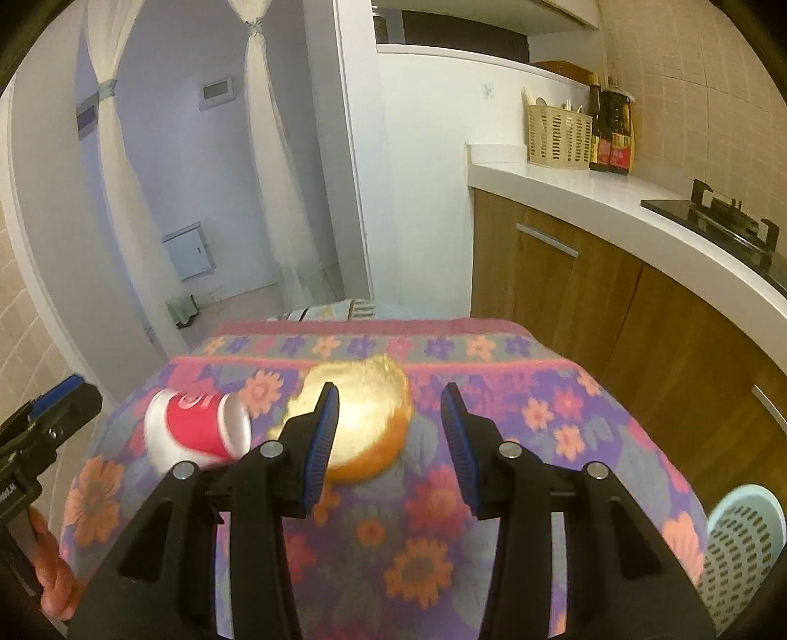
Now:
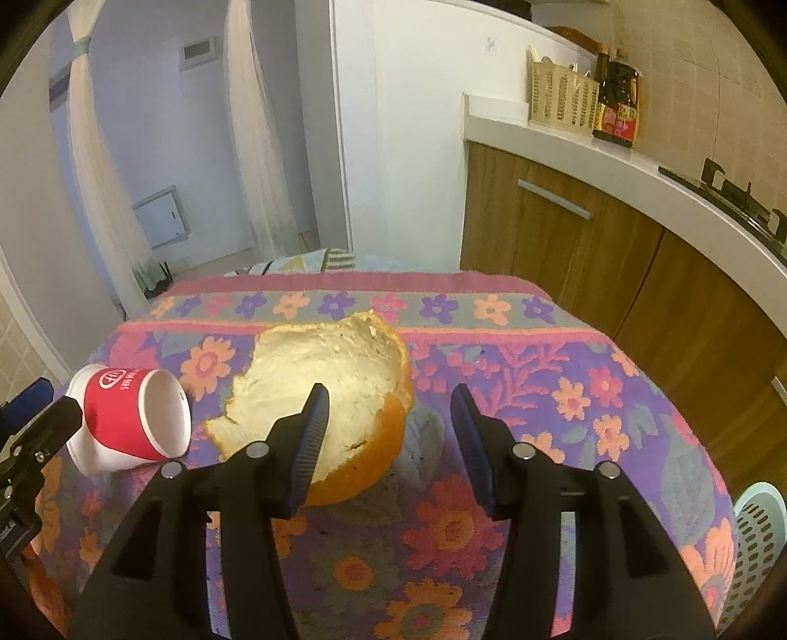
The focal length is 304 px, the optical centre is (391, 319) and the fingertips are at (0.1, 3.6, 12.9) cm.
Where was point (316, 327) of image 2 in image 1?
[348, 365]
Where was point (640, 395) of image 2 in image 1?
[600, 410]
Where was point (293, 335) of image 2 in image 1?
[332, 370]
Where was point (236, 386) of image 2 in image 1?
[290, 407]
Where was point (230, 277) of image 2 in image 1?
[272, 322]
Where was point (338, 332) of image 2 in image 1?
[363, 368]
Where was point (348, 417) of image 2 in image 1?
[368, 427]
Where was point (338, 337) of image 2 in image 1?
[363, 372]
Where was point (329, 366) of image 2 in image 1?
[357, 393]
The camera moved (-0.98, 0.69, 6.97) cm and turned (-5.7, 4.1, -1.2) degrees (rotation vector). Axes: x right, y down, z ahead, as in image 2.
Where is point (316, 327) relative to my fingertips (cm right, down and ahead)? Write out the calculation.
Same point in image 1: (348, 365)
Lens distortion: small
Corrected for the turn = (348, 365) rotated by (5.7, -4.1, 1.2) degrees = (325, 334)
Shift in x = 325 − 316 = 9 px, too small to triangulate
Depth ≈ 14.3 cm
Right of the camera = (x − centre x) × depth / focal length = (316 − 391) × 14.3 / 304 = -3.5 cm
Down from the camera = (y − centre y) × depth / focal length = (327 − 319) × 14.3 / 304 = 0.4 cm
Offset = (right, down, depth) − fingertips = (-3.5, 0.4, 14.3) − (0.1, 3.6, 12.9) = (-3.6, -3.2, 1.4) cm
Between the fingers? no
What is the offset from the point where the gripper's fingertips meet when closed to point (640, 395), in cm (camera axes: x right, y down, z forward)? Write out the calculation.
Same point in image 1: (600, 410)
Lens distortion: too large to triangulate
Depth ≈ 14.2 cm
Right of the camera ≈ 16.1 cm
Down from the camera ≈ 4.9 cm
Offset = (right, down, depth) − fingertips = (16.1, 4.9, 14.2) − (0.1, 3.6, 12.9) = (16.0, 1.3, 1.3) cm
Between the fingers? no
